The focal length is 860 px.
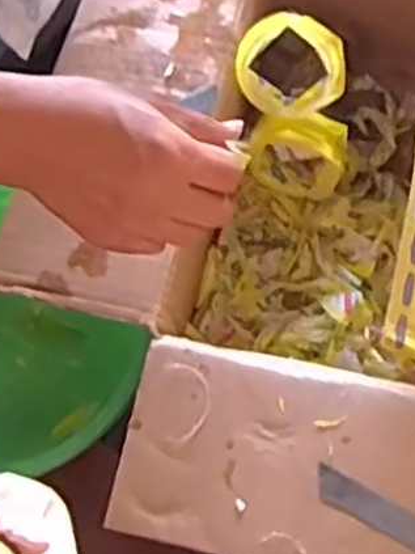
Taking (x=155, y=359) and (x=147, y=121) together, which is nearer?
(x=147, y=121)

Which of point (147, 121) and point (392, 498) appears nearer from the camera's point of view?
point (147, 121)

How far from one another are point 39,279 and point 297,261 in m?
0.21

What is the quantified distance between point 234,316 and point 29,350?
15.9cm

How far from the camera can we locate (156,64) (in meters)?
0.61

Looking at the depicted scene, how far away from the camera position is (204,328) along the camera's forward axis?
660mm

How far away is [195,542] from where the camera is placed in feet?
1.64

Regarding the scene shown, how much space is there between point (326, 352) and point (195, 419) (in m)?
0.14

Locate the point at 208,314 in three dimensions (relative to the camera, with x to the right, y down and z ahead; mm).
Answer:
(1, 30, 661)

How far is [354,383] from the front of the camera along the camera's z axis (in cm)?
52.2

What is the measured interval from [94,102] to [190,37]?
0.727 ft

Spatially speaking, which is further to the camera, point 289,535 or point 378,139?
point 378,139

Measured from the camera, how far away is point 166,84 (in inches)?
23.68

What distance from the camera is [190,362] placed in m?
0.53

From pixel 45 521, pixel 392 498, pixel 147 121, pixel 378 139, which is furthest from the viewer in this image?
pixel 378 139

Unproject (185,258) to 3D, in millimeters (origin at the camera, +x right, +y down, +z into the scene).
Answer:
(-15, -12, 571)

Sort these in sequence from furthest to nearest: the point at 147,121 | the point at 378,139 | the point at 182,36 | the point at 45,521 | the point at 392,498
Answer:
the point at 378,139 > the point at 182,36 > the point at 392,498 > the point at 147,121 > the point at 45,521

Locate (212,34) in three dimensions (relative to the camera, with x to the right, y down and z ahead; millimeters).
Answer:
(4, -173, 616)

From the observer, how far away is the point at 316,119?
63.4 cm

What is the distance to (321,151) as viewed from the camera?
2.071 ft

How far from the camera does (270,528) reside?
499 mm

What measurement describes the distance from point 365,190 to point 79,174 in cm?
31.9

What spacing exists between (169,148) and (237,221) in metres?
0.26
